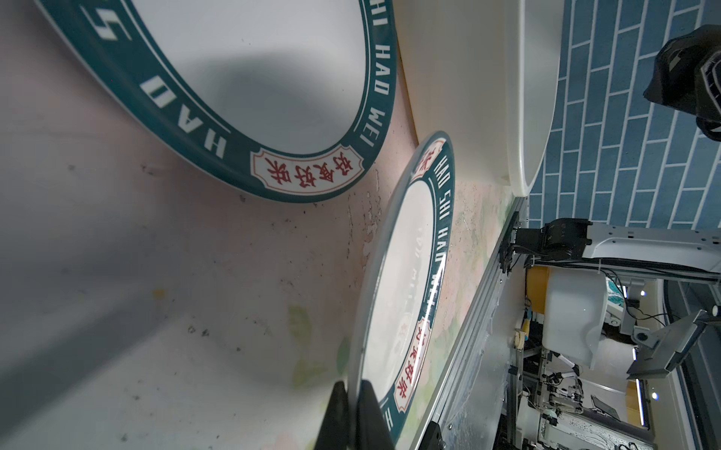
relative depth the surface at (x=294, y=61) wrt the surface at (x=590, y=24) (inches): -19.3
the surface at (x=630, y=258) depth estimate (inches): 19.6
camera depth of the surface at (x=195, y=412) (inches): 4.5
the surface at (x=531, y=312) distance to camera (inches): 40.4
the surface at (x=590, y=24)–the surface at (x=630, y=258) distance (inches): 21.4
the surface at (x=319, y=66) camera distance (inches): 5.6
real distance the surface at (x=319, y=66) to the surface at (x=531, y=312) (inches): 47.7
